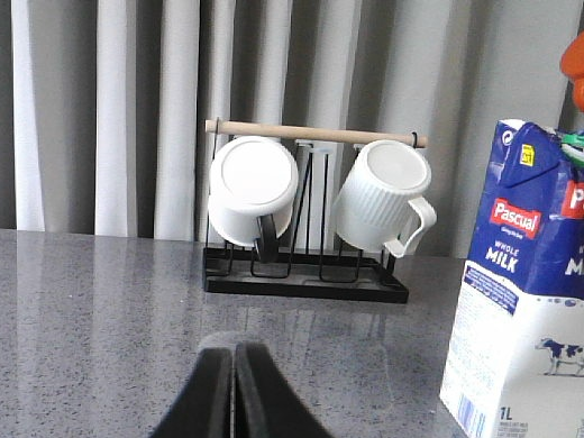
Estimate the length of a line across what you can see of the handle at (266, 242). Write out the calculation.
True span ≈ 4.4 cm
Edges: (260, 217), (271, 261)
Span in the image = √((271 − 260)² + (261 − 217)²) = 45 px
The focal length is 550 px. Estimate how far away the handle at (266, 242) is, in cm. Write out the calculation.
Depth = focal length × true span ÷ span in the image = 550 × 4.4 ÷ 45 = 53.8 cm
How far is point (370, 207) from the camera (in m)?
0.560
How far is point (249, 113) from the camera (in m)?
0.748
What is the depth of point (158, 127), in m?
0.749
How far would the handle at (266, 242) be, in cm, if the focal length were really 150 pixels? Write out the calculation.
Depth = focal length × true span ÷ span in the image = 150 × 4.4 ÷ 45 = 14.7 cm
